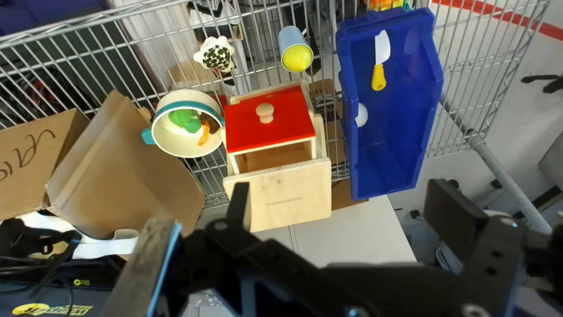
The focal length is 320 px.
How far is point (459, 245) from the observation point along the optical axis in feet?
0.437

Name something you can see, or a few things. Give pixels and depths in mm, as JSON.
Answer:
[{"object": "green-and-white bowl", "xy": [176, 148], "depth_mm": 594}, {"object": "blue bin", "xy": [395, 114], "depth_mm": 625}]

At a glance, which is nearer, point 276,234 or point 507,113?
point 276,234

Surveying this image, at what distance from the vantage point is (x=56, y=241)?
0.472 metres

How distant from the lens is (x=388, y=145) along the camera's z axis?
70.0 centimetres

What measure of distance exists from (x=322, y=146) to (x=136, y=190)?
338 millimetres

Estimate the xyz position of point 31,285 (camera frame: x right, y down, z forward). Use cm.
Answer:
(-35.7, 18.1, 46.2)

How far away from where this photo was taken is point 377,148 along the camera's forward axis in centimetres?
71.6

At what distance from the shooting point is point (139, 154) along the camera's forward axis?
587 mm

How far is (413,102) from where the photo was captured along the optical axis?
54.4 cm

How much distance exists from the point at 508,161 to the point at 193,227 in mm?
2268

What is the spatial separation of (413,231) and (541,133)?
1.076 metres

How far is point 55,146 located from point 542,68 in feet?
6.615

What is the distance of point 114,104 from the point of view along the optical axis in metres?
0.541

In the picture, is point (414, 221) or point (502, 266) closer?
point (502, 266)

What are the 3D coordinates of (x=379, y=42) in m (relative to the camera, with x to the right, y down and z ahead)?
(0.164, -0.192, 0.536)

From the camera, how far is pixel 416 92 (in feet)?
1.727

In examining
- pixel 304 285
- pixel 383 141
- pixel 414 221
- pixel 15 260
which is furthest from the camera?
pixel 414 221
